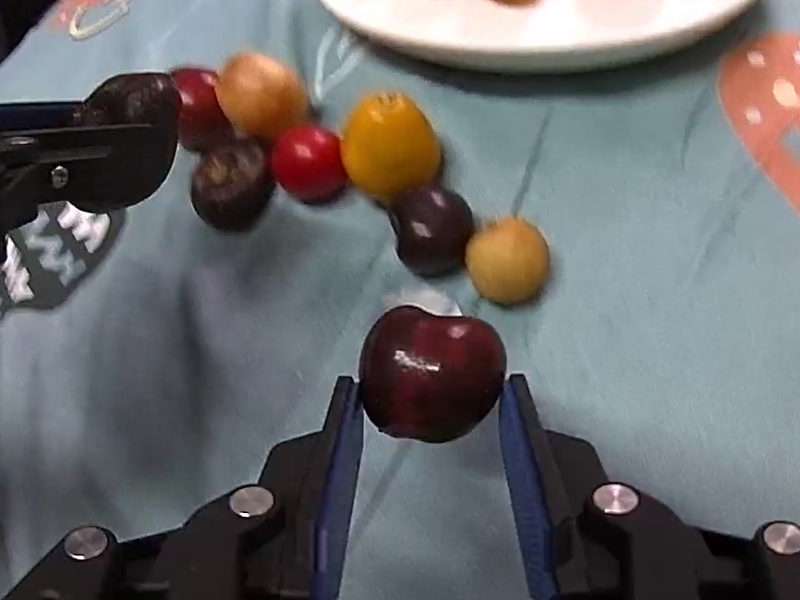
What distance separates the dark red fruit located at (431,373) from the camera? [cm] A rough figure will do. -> The depth is 11 cm.
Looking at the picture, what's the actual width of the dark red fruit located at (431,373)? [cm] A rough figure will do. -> Around 3 cm across.
